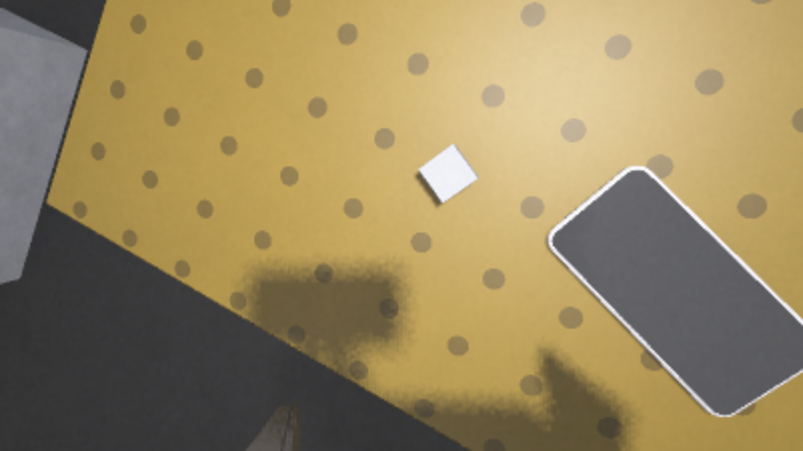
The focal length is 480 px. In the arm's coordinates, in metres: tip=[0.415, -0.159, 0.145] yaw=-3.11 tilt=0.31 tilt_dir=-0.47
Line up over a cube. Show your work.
Cube: at (449, 173)
Going straight down, the gripper lands at: (510, 243)
Gap right in the picture: about -0.040 m
Gap up in the picture: about 0.046 m
Picture right, in the arm's axes = (cos(yaw), sin(yaw)) = (cos(-3.11), sin(-3.11)) = (-1.000, -0.032)
Picture up, in the arm's axes = (-sin(yaw), cos(yaw)) = (0.032, -1.000)
Move = gap right * picture right + gap up * picture up = -0.040 * (-1.000, -0.032) + 0.046 * (0.032, -1.000) = (0.041, -0.045) m
New position = tip + move = (0.415, -0.159) + (0.041, -0.045) = (0.456, -0.204) m
Distance to move = sqrt(0.041^2 + (-0.045)^2) = 0.061 m
Lined up to begin with (within 0.02 m)? 0.061 >= 0.02, so no
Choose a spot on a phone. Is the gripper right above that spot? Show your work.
Phone: at (683, 293)
Going straight down, the gripper lands at: (510, 243)
Gap right in the picture: about 0.099 m
Gap up in the picture: about -0.024 m
Picture right, in the arm's axes = (cos(yaw), sin(yaw)) = (cos(-3.11), sin(-3.11)) = (-1.000, -0.032)
Picture up, in the arm's axes = (-sin(yaw), cos(yaw)) = (0.032, -1.000)
Move = gap right * picture right + gap up * picture up = 0.099 * (-1.000, -0.032) + (-0.024) * (0.032, -1.000) = (-0.100, 0.021) m
New position = tip + move = (0.415, -0.159) + (-0.100, 0.021) = (0.315, -0.138) m
Distance to move = sqrt((-0.100)^2 + 0.021^2) = 0.102 m
Lined up (within 0.02 m)? 0.102 >= 0.02, so no
